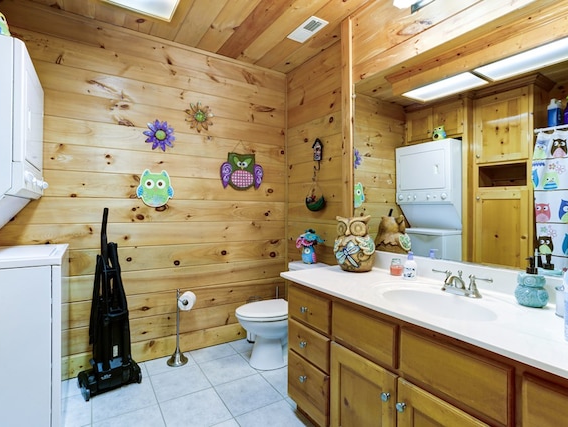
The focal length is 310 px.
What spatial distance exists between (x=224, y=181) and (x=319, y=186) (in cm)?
82

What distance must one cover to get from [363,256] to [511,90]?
1.05 metres

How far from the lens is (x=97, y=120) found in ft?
7.12

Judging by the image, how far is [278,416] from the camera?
1.76m

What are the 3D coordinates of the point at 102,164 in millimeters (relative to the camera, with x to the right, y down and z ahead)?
(-1295, -348, 2192)

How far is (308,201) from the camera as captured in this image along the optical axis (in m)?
2.66

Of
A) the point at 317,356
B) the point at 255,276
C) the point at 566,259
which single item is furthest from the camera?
the point at 255,276

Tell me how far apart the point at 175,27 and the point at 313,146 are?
1357 mm

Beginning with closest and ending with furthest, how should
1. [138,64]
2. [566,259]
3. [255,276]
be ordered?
[566,259]
[138,64]
[255,276]

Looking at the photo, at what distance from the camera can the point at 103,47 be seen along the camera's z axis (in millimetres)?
2188

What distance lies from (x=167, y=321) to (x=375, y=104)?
2205 mm

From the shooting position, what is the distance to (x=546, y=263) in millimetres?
1252

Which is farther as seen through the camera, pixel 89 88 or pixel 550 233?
pixel 89 88

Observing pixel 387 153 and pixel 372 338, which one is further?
pixel 387 153

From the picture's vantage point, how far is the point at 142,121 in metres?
2.33

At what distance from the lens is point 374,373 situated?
1248mm

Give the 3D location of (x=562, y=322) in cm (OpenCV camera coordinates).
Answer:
(93, 36, 104)

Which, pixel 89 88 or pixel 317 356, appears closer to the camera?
pixel 317 356

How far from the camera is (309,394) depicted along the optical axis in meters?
1.61

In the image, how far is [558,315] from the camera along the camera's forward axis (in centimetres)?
109

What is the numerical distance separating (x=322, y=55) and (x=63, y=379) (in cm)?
300

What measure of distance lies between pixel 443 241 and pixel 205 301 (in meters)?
1.88

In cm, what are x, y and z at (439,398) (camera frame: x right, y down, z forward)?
(51, 61, 102)
